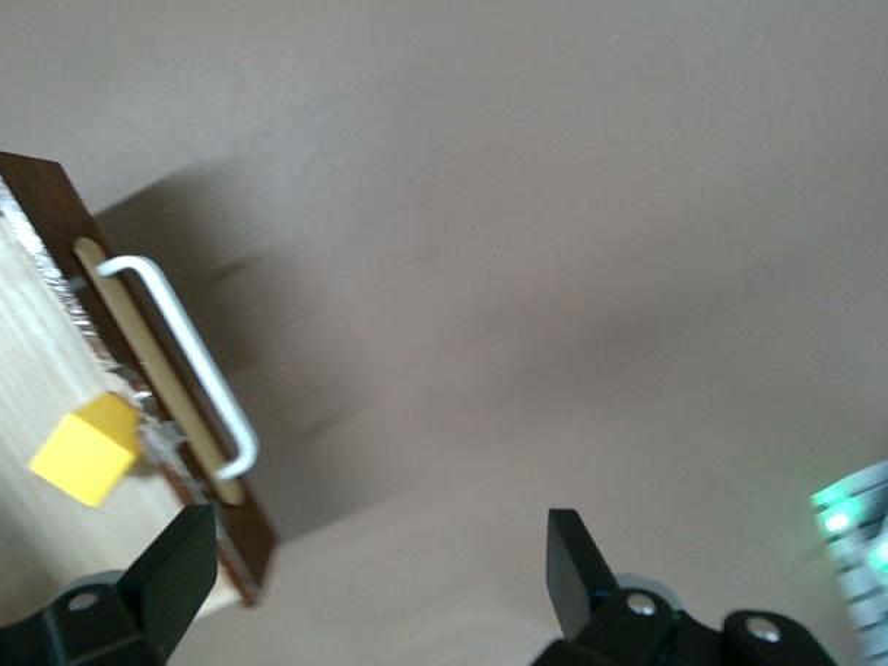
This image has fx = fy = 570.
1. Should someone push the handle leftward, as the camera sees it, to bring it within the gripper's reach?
no
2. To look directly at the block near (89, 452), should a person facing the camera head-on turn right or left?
right
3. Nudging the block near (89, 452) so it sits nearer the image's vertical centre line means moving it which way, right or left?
right
